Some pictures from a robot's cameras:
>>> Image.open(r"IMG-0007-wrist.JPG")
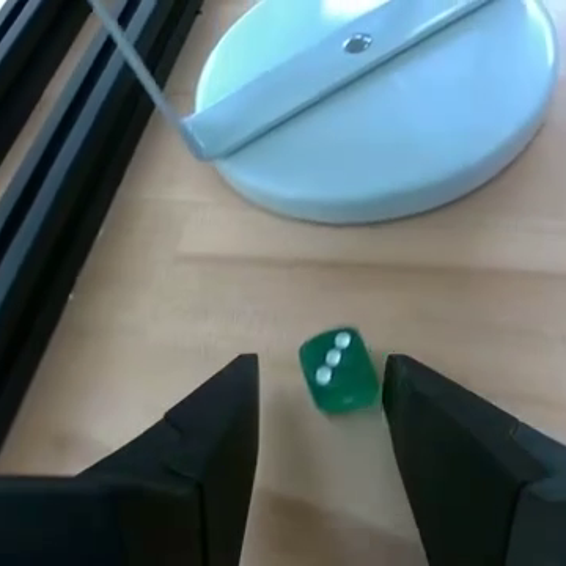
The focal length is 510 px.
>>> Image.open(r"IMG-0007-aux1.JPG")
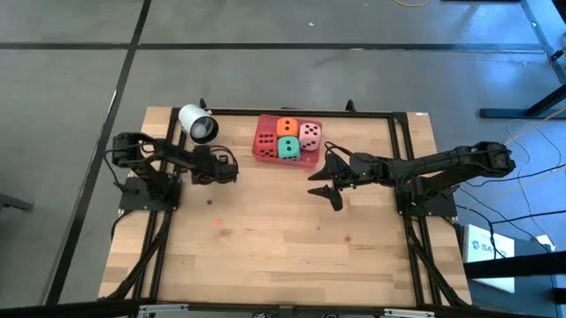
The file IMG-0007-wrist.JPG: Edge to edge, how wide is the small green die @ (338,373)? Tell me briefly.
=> Approximately 0.015 meters.
